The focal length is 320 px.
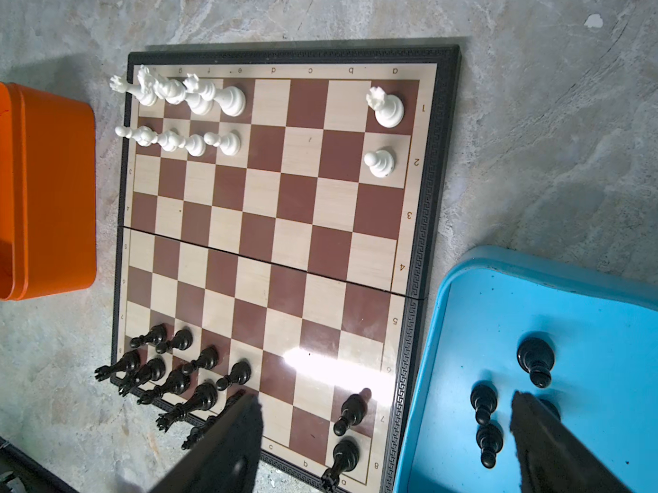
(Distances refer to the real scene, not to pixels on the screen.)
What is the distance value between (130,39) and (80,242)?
19.3cm

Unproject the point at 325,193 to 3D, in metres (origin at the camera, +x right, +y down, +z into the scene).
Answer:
(0.000, -0.034, 0.221)

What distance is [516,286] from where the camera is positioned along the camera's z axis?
17.4 cm

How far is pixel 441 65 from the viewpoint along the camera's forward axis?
17.7 cm

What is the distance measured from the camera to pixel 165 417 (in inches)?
10.12

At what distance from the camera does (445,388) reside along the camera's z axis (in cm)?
20.0

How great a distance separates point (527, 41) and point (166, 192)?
0.951 feet

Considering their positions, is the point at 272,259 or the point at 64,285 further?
the point at 64,285

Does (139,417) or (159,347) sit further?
(139,417)

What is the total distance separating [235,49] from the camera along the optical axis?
0.27 m

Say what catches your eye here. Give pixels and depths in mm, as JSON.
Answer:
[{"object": "blue tray", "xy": [655, 392], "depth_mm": 144}]

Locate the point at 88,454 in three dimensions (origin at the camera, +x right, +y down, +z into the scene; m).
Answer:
(-0.255, 0.210, 0.413)

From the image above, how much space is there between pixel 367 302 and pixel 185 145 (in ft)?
0.59

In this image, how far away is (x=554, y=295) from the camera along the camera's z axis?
6.47 inches

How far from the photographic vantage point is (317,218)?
0.23 m

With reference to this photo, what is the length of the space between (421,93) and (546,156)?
8.1cm

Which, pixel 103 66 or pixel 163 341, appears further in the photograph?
pixel 103 66

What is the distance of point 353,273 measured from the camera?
21.4cm
